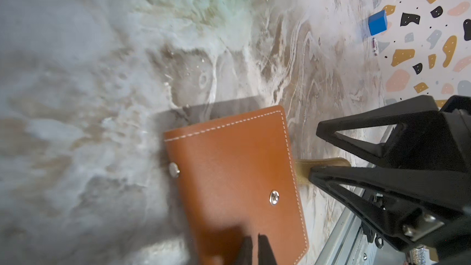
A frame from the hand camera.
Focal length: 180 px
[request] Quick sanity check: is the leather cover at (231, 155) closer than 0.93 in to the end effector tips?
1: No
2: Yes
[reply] 1
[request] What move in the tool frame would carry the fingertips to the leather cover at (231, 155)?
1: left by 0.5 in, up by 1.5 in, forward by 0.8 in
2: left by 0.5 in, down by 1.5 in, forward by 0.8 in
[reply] 1
